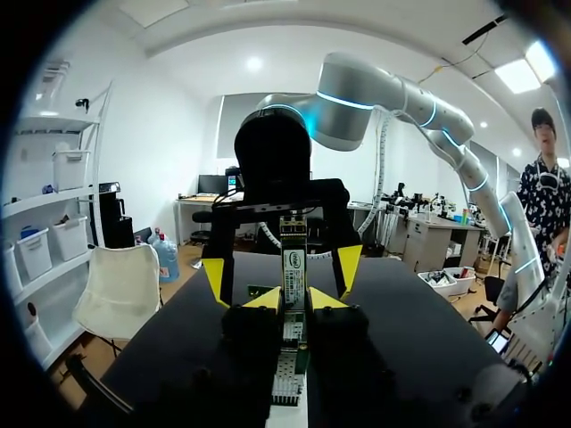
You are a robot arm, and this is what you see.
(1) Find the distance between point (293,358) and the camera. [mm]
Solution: About 107 mm
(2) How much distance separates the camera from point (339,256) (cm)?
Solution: About 13.5 cm
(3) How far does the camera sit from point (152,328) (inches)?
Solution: About 8.9 in
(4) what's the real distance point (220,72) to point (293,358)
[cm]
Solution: About 301.8 cm
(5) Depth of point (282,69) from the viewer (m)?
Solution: About 1.993 m
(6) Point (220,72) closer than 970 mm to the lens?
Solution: No
